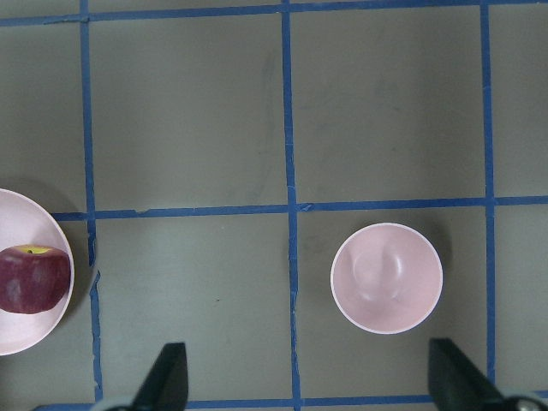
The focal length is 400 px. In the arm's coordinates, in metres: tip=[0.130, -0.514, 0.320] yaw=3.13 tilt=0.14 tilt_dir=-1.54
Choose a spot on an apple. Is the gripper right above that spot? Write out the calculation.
Apple: pixel (35, 271)
Where the gripper would land: (290, 264)
Error right in the picture ≈ -0.263 m
Error up in the picture ≈ 0.004 m
Picture right, in the arm's axes = (cos(yaw), sin(yaw)) = (cos(3.13), sin(3.13)) = (-1.000, 0.012)
Picture up, in the arm's axes = (-sin(yaw), cos(yaw)) = (-0.012, -1.000)
Move = error right × picture right + error up × picture up = -0.263 × (-1.000, 0.012) + 0.004 × (-0.012, -1.000) = (0.263, -0.007) m
New position = tip + move = (0.130, -0.514) + (0.263, -0.007) = (0.393, -0.521) m
Length of the move = √(0.263² + (-0.007)²) = 0.263 m
Lined up (within 0.02 m)? 0.263 ≥ 0.02, so no
